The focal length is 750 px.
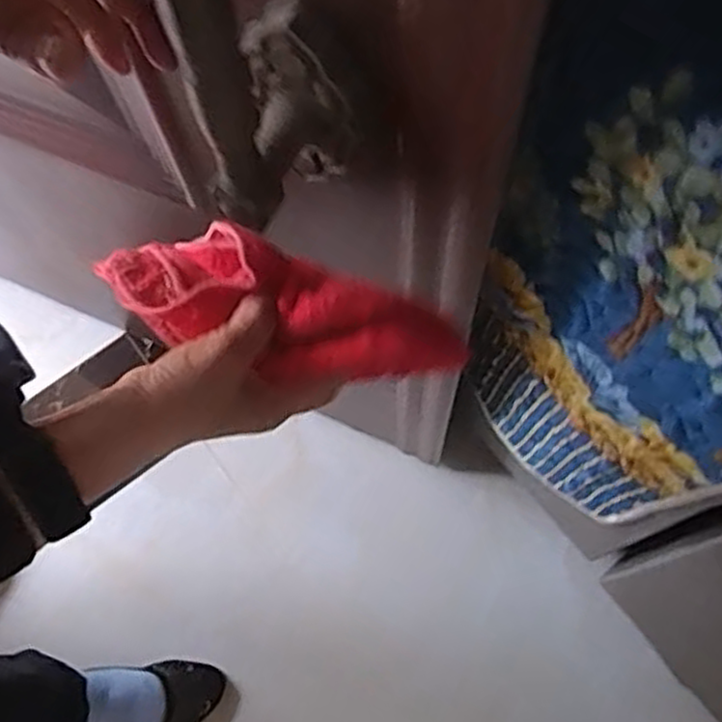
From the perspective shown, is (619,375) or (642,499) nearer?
(619,375)

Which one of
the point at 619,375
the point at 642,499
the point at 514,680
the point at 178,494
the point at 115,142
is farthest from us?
the point at 178,494

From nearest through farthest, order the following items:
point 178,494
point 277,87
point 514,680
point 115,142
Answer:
1. point 277,87
2. point 115,142
3. point 514,680
4. point 178,494

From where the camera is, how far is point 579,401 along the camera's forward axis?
0.588m

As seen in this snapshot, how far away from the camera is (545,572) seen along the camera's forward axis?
977mm

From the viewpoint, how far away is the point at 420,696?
38.41 inches

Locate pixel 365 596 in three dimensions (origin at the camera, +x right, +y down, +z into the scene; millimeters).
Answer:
(6, 321, 1020)

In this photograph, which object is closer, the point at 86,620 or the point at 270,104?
the point at 270,104

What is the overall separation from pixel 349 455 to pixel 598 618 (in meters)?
0.385

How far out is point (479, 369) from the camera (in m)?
0.762

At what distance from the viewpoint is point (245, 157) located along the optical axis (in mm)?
348

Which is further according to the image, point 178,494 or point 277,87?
point 178,494

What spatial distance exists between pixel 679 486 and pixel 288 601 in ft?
2.042

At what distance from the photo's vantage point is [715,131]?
331 millimetres

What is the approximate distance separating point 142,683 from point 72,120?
672 mm

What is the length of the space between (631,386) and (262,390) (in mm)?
260

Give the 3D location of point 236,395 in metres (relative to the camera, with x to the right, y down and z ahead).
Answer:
(-0.067, 0.018, 0.400)

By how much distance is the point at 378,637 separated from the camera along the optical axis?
3.298ft

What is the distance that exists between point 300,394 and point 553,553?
0.670 m

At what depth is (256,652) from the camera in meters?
1.004

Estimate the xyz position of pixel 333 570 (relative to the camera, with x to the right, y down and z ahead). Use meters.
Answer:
(-0.038, 0.291, 1.034)

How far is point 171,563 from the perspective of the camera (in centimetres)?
103.9

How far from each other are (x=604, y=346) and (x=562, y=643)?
586mm
